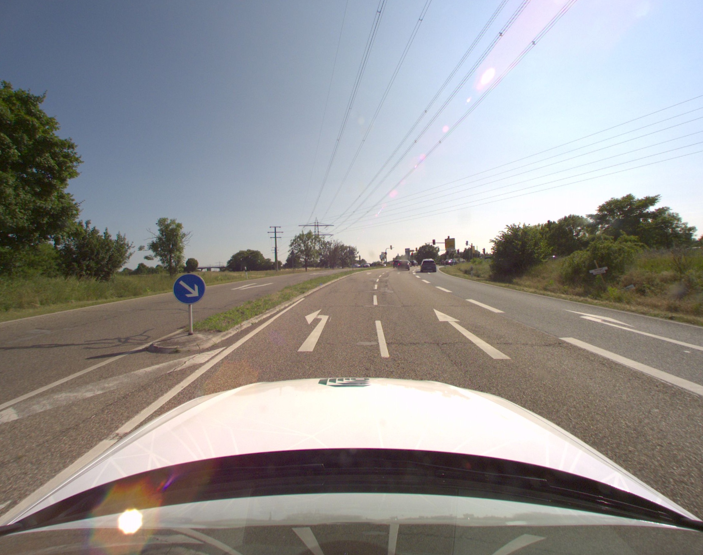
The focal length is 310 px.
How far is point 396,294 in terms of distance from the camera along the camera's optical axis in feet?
46.6

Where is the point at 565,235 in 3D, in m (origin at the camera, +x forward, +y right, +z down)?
(55.20, 37.06, -7.24)

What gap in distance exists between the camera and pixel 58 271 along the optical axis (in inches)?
601

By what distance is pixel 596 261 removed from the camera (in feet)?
45.7

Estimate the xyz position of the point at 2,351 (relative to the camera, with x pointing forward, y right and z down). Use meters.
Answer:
(5.45, -6.32, 1.32)

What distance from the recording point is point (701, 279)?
34.8 feet

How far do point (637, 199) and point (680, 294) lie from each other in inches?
1962

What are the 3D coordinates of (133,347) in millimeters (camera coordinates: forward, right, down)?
(5690, -4065, 1272)

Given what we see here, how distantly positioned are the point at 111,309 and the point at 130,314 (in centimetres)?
197

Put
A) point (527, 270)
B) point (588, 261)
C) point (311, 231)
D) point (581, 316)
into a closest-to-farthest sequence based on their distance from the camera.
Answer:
point (581, 316), point (588, 261), point (527, 270), point (311, 231)

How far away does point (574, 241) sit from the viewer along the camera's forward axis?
52.7 metres

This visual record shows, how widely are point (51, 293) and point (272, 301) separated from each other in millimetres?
10418

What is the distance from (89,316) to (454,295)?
13079 millimetres

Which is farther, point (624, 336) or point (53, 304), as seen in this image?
point (53, 304)

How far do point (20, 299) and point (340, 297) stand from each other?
12.4 metres

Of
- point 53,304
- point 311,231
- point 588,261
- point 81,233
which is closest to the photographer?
point 53,304

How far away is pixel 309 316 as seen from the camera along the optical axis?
872cm

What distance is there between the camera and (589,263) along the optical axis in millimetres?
15744

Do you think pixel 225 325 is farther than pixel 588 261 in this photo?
No

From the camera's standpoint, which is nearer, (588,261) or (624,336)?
(624,336)

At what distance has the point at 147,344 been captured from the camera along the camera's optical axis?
5.94 meters

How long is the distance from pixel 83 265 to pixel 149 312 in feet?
32.8

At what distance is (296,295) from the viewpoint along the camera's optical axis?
13227 mm
